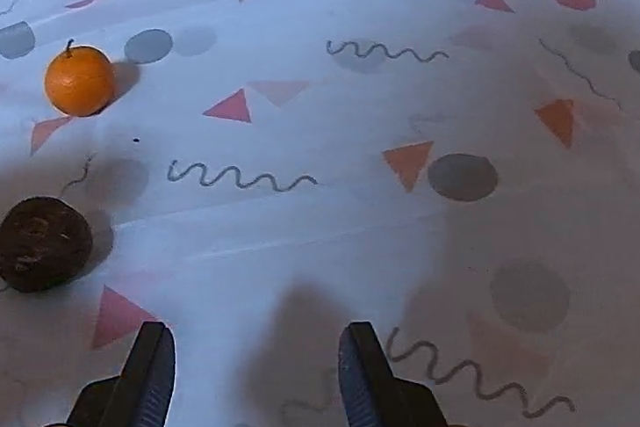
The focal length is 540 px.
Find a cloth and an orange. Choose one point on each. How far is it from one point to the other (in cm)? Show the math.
Cloth: at (518, 127), depth: about 23.5 cm
Orange: at (79, 83), depth: about 27.2 cm
Gap in the image plane: about 22.0 cm
Depth gap = 27.2 - 23.5 = 3.7 cm
Total distance = sqrt(gap in the image plane^2 + depth gap^2) = sqrt(22.0^2 + 3.7^2) = 22.3 cm
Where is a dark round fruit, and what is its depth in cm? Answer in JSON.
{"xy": [39, 250], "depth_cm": 19.7}
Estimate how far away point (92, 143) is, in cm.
27.0
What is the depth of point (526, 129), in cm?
23.5
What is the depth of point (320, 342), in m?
0.180
